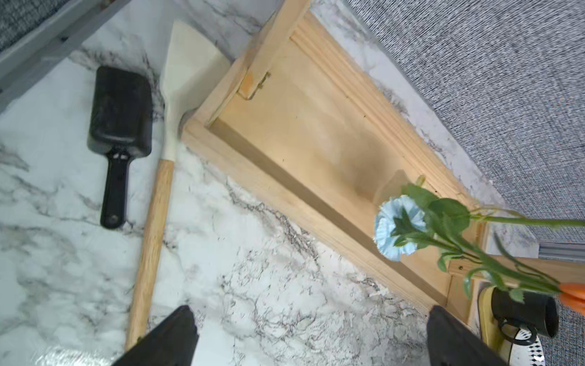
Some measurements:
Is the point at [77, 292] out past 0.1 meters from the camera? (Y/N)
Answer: Y
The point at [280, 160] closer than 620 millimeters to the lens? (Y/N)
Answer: Y
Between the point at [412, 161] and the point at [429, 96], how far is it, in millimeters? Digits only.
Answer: 196
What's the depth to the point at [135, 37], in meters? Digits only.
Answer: 0.273
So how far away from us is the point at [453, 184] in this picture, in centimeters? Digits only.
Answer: 45.0
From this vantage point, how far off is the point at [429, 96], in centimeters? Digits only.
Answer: 53.9
